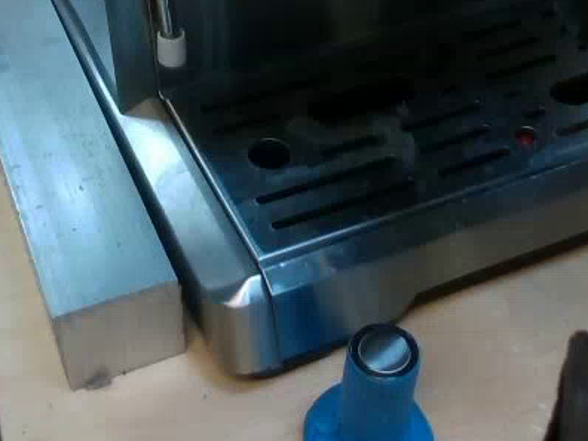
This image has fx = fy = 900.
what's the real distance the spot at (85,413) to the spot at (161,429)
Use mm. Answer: approx. 33 mm
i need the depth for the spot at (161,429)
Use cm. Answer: approx. 36.5 cm
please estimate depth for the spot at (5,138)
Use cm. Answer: approx. 40.5 cm
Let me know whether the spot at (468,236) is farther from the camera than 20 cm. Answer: yep
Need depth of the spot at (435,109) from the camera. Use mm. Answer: approx. 418 mm
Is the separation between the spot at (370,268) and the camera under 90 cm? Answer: yep
